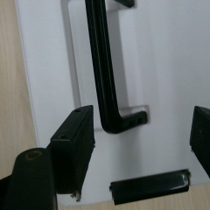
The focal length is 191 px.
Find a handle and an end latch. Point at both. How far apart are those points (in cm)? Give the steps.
Handle: pixel (102, 65), depth ≈ 13.3 cm
End latch: pixel (150, 185), depth ≈ 16.2 cm
Offset across the image ≈ 10.3 cm
Depth offset = 16.2 - 13.3 = 2.9 cm
Total distance = √(offset across the image² + depth offset²) = √(10.3² + 2.9²) = 10.7 cm
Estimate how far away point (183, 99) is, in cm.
16.1
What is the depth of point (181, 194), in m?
0.326
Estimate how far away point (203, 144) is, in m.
0.092
